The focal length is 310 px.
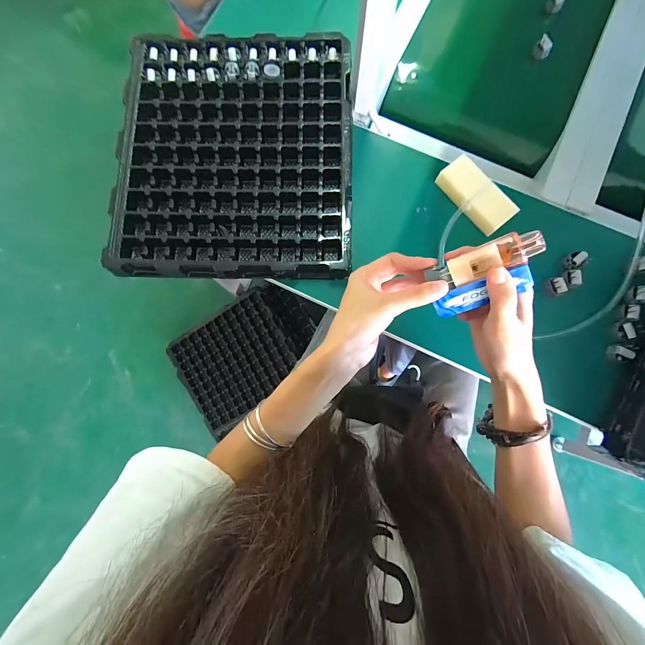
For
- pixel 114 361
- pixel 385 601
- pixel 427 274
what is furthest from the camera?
pixel 114 361

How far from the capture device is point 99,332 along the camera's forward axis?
45.55 inches

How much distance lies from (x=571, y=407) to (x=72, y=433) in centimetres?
147.3

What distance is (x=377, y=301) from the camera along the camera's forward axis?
0.265 m

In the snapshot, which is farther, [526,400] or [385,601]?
[526,400]

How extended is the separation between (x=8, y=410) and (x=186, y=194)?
1.362 m

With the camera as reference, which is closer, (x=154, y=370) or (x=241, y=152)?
(x=241, y=152)

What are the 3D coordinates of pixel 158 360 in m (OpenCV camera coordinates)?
(-0.621, 0.145, 1.159)

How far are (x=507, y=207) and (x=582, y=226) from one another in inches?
5.17

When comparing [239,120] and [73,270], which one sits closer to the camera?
[239,120]

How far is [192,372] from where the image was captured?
105.7 centimetres

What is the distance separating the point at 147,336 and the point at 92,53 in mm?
1547

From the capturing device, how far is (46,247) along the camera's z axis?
1.259 m

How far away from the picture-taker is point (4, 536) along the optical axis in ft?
3.888

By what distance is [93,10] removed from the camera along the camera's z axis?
1485 millimetres

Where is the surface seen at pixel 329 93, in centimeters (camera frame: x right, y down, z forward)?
(1.1, -37.2, 49.6)

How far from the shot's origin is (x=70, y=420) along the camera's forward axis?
1.108 m

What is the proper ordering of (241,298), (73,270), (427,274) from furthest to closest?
(73,270) → (241,298) → (427,274)

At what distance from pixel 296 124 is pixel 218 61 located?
0.568 feet

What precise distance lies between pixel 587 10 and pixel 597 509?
54.94 inches

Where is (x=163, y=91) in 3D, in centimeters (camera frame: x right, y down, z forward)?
(-25.5, -37.0, 48.9)

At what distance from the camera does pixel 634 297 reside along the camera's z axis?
16.97 inches

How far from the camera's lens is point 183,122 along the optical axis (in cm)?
48.1
